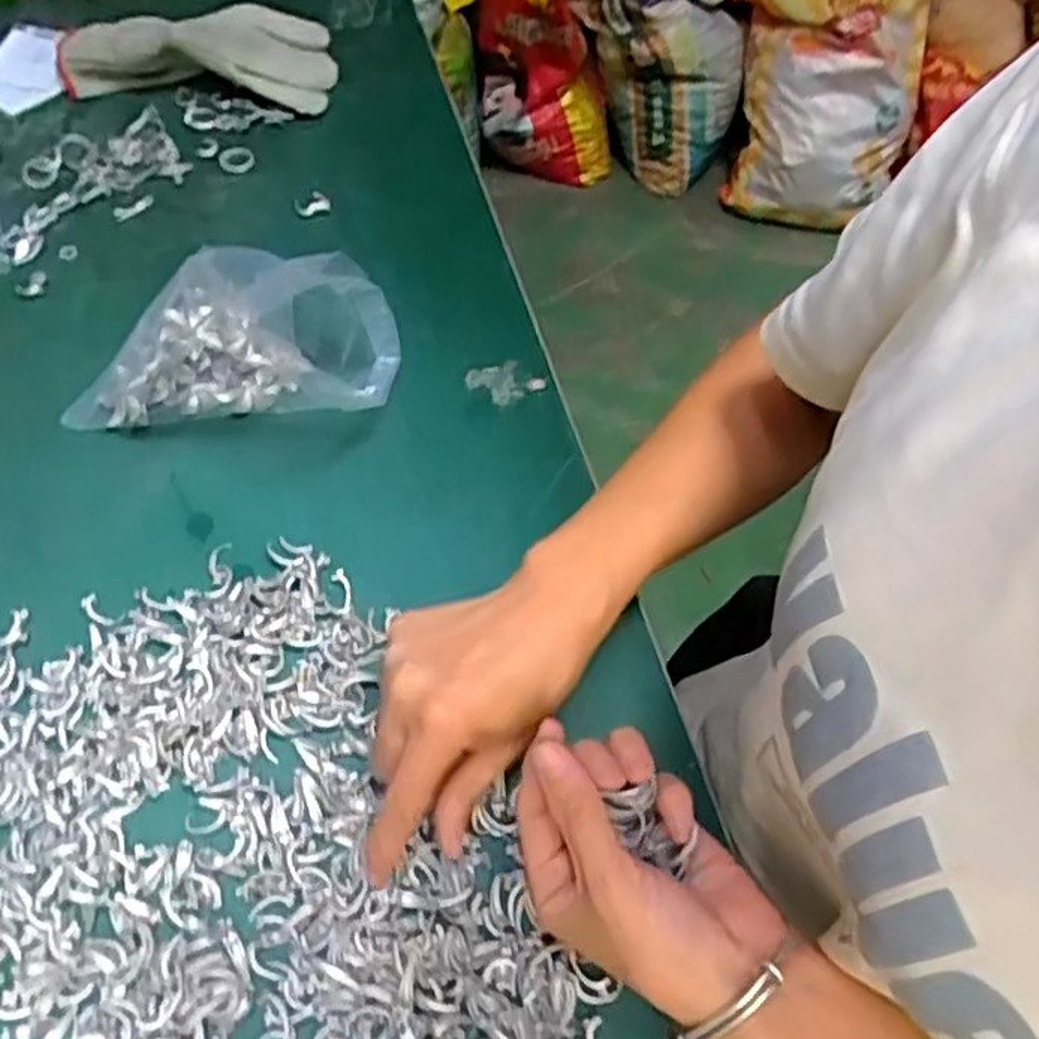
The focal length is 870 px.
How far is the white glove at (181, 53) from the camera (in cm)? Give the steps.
Opposite edges: (59, 42), (338, 67)
Real size ≈ 21.0 cm
Size in pixels = √((338 − 59)² + (67 − 42)²) = 280 px
Depth = focal length × real size ÷ size in pixels = 870 × 21.0 ÷ 280 = 65.2 cm
